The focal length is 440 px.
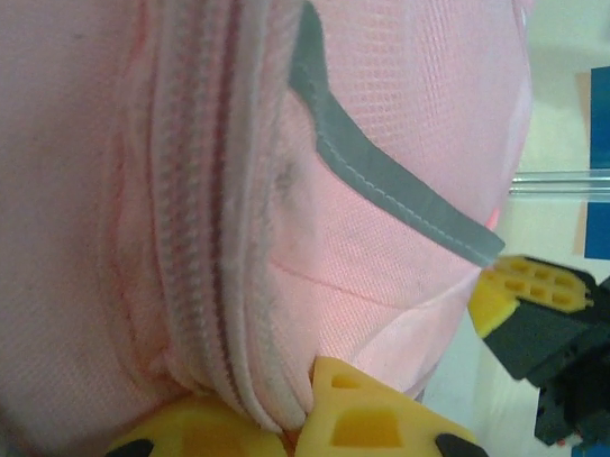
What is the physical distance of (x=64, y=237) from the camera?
6.0cm

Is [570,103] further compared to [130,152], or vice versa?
[570,103]

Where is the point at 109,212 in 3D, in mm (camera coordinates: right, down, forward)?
(-27, -2, 60)

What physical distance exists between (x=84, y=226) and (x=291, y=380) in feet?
0.126

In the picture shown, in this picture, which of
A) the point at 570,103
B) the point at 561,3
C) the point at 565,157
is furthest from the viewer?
the point at 565,157

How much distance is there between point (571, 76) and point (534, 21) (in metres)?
0.107

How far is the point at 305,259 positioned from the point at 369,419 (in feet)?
0.096

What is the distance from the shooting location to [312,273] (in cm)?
8.6

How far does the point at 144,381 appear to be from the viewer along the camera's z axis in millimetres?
67

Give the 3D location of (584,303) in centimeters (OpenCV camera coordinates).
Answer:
(15.2, 4.1, 24.5)

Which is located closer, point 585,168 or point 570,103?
point 570,103

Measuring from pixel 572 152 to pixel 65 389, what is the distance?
0.781 m

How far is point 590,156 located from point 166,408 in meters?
0.786

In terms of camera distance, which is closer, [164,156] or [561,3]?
[164,156]

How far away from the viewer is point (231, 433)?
6.4 cm

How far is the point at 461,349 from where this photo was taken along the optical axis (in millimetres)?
596

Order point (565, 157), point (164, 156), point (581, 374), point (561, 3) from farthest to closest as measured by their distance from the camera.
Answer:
point (565, 157) → point (561, 3) → point (581, 374) → point (164, 156)

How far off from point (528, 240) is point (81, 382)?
0.820 metres

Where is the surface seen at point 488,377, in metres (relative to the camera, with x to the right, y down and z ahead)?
(0.293, 0.239, 0.718)

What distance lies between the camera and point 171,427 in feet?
0.216

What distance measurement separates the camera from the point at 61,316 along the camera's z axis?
6.1cm

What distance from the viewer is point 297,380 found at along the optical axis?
7.1 cm

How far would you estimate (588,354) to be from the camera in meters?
0.241
